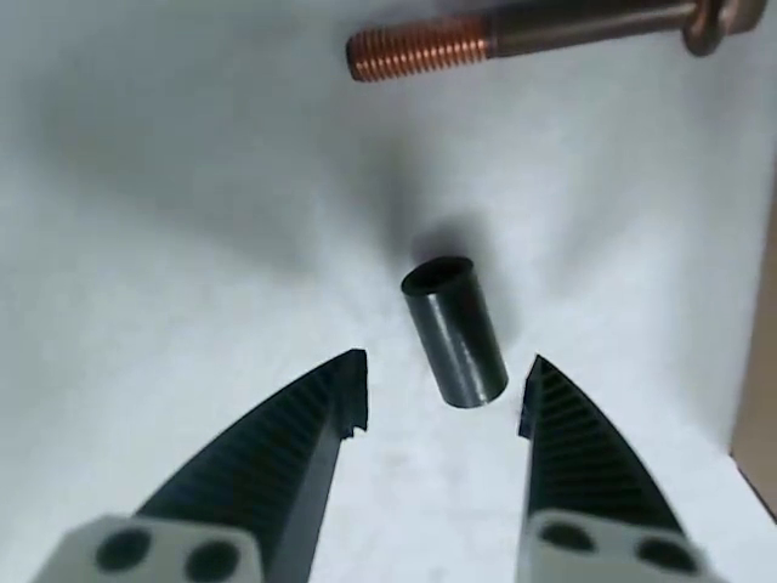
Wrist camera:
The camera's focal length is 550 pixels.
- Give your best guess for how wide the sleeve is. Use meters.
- approx. 0.017 m
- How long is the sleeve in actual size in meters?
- approx. 0.037 m
